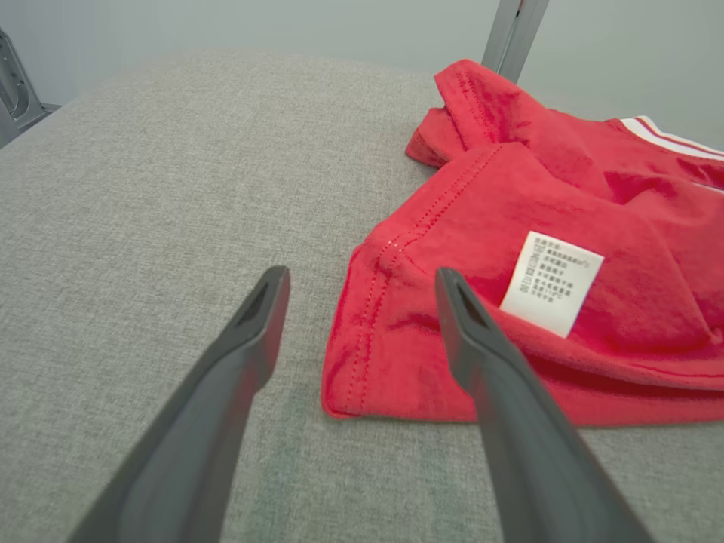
In terms of distance to the camera, which is greater: point 272,136 or point 589,426?
point 272,136

For this image, determine the depth of point 706,469. Write numbers in words.
fourteen centimetres

When you look at this photo, can you tell me which of the two, point 471,151 or point 688,289, is positioned farther away from the camera that took it?
point 471,151

How far from the camera would you say point 463,210 is? Write numbers in words.
sixteen centimetres

Point 92,366 is how far from the camera? Write numbers in words.
fourteen centimetres

Now find how far point 706,469 is from point 471,151. Write numbers in words.
sixteen centimetres

Estimate how far point 92,366 lies from point 688,289 in the physical scene. Write numbers in words.
twenty-three centimetres

